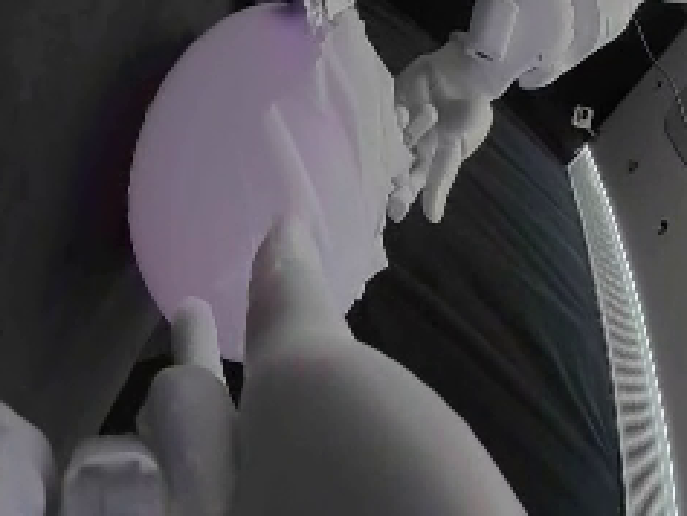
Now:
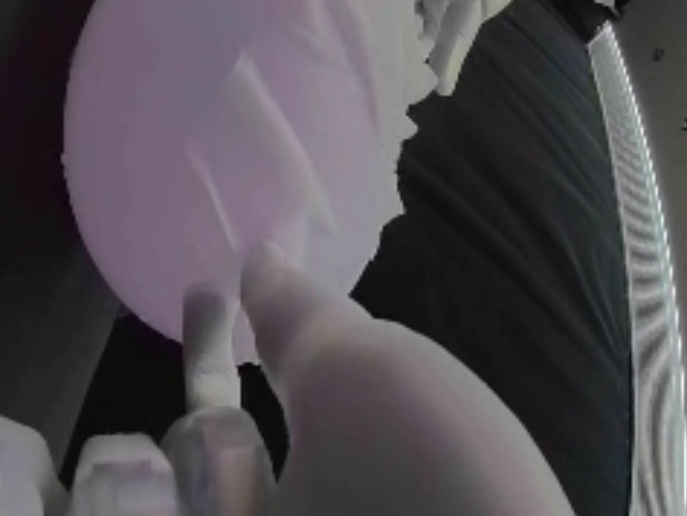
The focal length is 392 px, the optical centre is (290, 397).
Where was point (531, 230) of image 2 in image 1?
[518, 338]
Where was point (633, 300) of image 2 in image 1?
[618, 401]
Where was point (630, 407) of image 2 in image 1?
[621, 502]
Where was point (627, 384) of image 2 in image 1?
[617, 481]
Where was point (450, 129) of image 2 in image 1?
[440, 247]
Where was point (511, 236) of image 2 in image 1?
[498, 344]
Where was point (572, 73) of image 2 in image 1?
[553, 193]
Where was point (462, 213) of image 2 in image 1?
[451, 323]
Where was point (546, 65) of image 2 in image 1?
[529, 187]
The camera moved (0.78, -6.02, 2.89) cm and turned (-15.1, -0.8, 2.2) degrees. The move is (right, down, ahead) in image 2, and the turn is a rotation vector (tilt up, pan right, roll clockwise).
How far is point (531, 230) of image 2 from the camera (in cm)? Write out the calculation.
Match in image 1: (518, 338)
Lens distortion: too large to triangulate
Estimated depth ≈ 96.2 cm
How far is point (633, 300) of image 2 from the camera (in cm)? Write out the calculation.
Match in image 1: (618, 401)
Lens distortion: too large to triangulate
Estimated depth ≈ 111.9 cm
